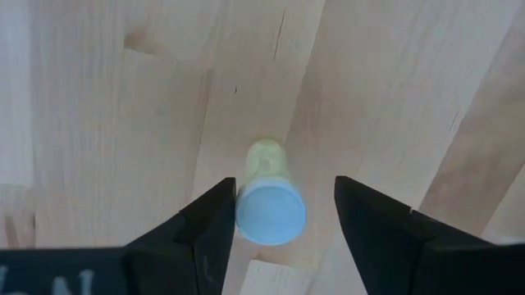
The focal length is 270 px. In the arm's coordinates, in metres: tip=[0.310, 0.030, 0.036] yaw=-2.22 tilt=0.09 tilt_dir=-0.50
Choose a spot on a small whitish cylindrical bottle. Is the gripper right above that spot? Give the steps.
Small whitish cylindrical bottle: at (271, 210)
Where the gripper would land: (287, 188)
Offset right in the picture ≈ -0.007 m
Offset up in the picture ≈ -0.002 m
Picture right, in the arm's axes = (cos(yaw), sin(yaw)) = (cos(-2.22), sin(-2.22)) = (-0.605, -0.797)
Picture up, in the arm's axes = (-sin(yaw), cos(yaw)) = (0.797, -0.605)
Move = offset right * picture right + offset up * picture up = -0.007 * (-0.605, -0.797) + (-0.002) * (0.797, -0.605) = (0.003, 0.007) m
Goal = tip + move = (0.310, 0.030) + (0.003, 0.007) = (0.313, 0.037) m
Length of the move = sqrt(0.003^2 + 0.007^2) = 0.008 m
Lined up (within 0.02 m)? 0.008 < 0.02, so yes
